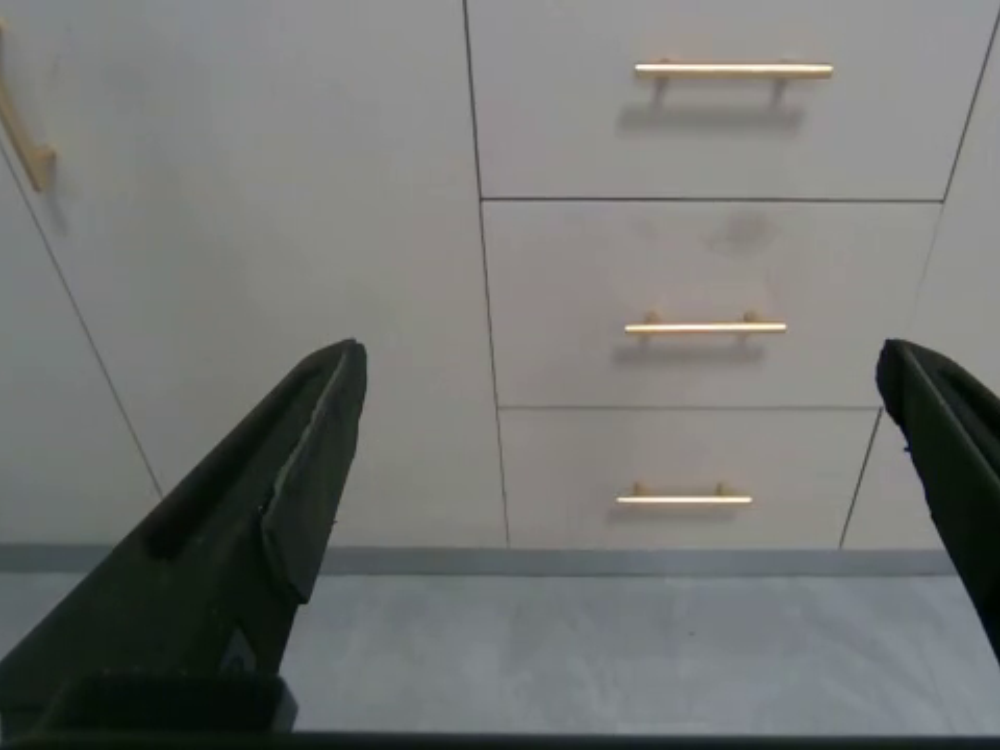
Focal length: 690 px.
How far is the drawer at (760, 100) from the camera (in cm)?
55.1
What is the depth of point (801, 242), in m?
0.609
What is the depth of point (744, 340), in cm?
66.4
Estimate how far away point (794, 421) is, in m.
0.720
